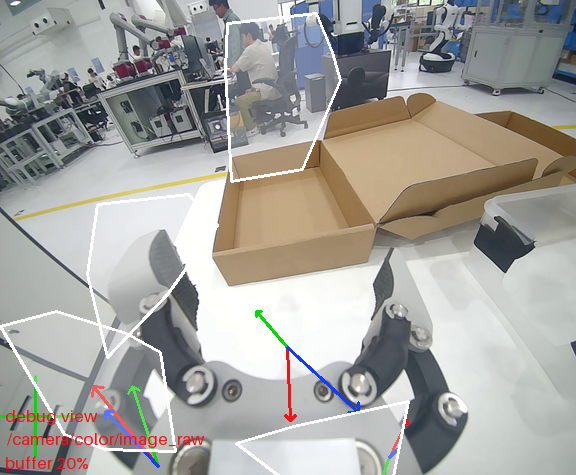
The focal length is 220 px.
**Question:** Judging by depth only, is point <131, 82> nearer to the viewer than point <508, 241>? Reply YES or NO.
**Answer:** NO

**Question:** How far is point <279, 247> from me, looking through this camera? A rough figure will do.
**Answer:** ~1 foot

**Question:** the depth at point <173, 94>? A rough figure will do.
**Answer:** ~9 feet

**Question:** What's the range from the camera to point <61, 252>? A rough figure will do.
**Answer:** ~6 feet

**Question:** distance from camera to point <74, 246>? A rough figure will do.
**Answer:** ~6 feet

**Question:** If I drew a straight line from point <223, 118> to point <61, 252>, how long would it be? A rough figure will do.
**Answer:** ~7 feet

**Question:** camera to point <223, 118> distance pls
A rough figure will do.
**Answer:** ~8 feet

